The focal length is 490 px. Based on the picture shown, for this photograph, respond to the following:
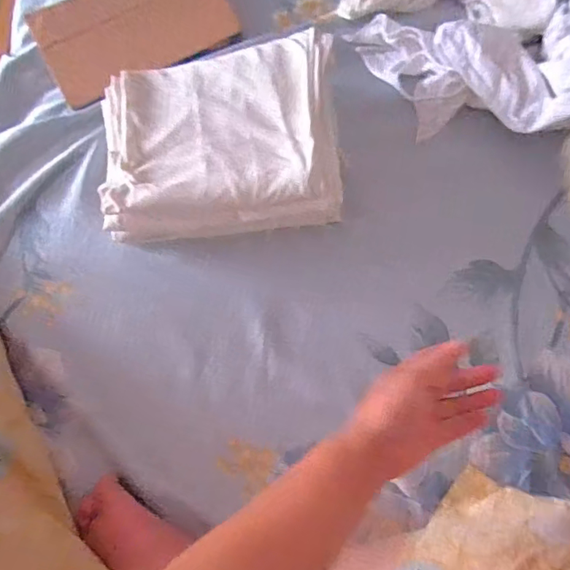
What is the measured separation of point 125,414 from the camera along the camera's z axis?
529mm

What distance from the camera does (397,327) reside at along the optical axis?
1.866ft

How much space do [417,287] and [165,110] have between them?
1.178 feet

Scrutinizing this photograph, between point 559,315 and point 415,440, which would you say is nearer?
point 415,440

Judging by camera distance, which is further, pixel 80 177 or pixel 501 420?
pixel 80 177

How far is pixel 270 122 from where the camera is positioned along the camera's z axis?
1.811 ft

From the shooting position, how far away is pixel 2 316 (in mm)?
563

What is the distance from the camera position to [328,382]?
0.54 meters

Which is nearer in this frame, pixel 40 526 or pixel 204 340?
pixel 40 526

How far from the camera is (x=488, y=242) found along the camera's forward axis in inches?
23.05

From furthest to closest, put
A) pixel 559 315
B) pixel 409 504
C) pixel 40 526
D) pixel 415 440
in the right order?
pixel 559 315 > pixel 409 504 > pixel 40 526 > pixel 415 440

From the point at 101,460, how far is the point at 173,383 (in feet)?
0.34

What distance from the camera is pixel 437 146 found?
2.034 feet

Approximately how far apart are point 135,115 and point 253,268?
0.22m

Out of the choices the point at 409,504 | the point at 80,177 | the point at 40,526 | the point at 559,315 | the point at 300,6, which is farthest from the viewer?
the point at 300,6

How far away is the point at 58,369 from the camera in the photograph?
0.55 m

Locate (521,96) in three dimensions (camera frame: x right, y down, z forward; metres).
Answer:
(0.279, -0.221, 0.582)

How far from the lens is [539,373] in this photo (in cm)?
53.6

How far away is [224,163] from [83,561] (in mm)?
402

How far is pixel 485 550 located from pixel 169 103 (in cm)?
55.1

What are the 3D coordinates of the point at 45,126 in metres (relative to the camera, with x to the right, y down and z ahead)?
(-0.312, -0.205, 0.650)

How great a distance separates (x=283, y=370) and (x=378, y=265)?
0.17 meters

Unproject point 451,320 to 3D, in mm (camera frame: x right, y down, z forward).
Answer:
(193, 42, 568)
